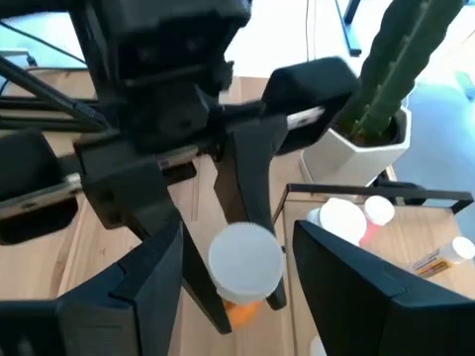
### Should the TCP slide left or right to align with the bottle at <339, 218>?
right

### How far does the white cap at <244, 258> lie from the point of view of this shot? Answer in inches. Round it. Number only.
4

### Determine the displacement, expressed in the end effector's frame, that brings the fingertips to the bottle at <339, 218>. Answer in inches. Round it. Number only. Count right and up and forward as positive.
[4, -3, 6]

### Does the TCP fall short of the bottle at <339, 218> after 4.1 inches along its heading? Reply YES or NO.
YES.

